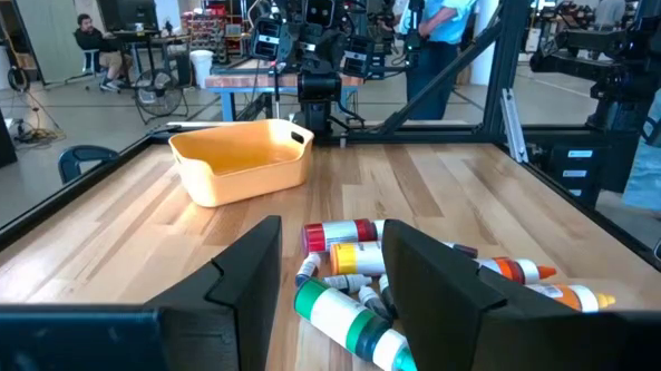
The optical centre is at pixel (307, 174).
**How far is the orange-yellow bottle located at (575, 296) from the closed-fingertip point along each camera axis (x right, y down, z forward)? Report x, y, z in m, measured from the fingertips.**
(0.211, 0.082, 0.183)

